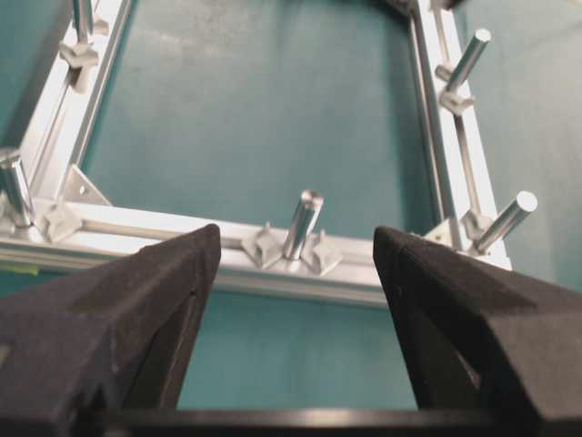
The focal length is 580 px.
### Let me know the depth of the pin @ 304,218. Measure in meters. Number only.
0.298

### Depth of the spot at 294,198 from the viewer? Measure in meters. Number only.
0.390

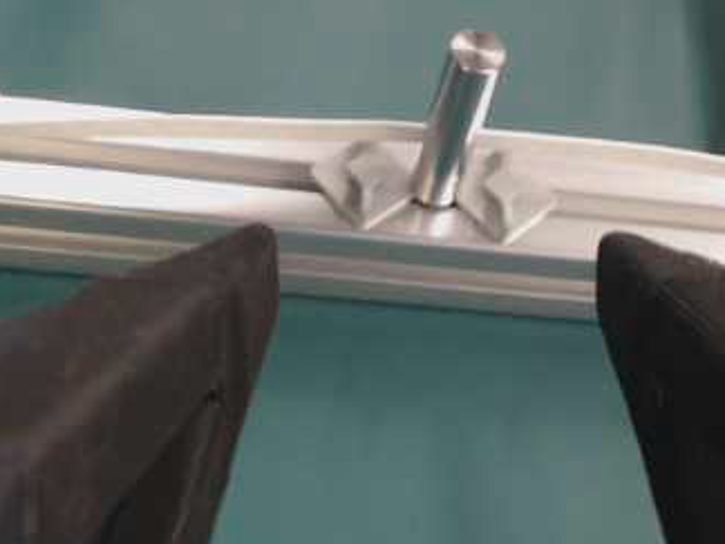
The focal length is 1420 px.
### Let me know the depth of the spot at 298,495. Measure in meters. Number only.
0.324

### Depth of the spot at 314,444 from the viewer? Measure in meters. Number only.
0.331

